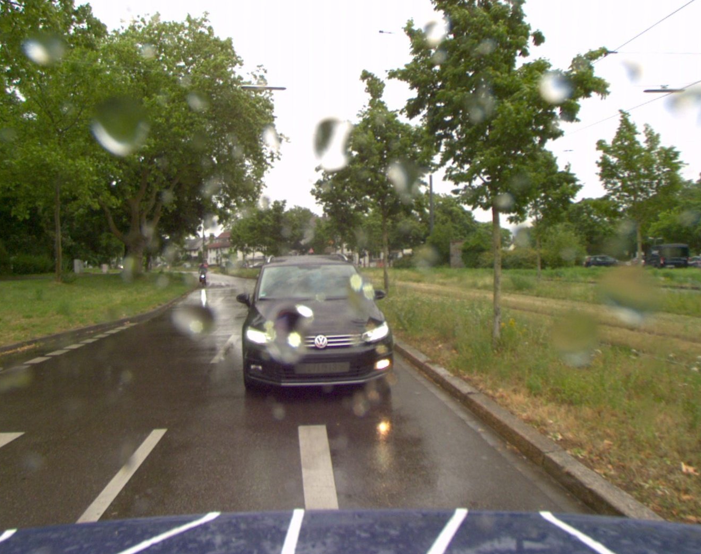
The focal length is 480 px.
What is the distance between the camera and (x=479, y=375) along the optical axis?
604 centimetres

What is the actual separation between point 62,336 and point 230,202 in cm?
2480

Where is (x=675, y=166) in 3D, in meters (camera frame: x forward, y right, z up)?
(17.47, 10.75, 3.75)

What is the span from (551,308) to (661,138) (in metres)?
7.67

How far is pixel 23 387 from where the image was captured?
21.3 ft

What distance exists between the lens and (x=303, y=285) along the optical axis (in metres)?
8.25

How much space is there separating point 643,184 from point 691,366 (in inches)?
488

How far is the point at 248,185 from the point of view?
31.1 metres

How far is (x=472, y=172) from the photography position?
24.5ft

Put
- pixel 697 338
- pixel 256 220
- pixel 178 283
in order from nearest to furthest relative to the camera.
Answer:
pixel 697 338, pixel 178 283, pixel 256 220

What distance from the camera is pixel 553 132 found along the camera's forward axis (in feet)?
22.5

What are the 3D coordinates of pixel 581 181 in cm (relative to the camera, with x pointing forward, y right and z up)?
(2349, 1044, 444)

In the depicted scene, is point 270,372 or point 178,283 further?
point 178,283

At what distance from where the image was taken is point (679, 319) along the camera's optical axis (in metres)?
12.9

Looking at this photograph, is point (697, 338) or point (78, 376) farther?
point (697, 338)

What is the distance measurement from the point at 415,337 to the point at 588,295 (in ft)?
41.7

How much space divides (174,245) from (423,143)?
38107 millimetres

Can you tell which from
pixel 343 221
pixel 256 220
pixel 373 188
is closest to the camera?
pixel 373 188

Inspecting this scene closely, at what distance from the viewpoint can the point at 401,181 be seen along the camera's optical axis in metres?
13.7

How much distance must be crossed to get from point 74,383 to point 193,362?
1.92 m

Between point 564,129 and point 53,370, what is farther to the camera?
point 53,370

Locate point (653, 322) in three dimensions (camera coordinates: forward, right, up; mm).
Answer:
(12418, 7099, -1073)

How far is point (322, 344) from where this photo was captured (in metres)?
5.22
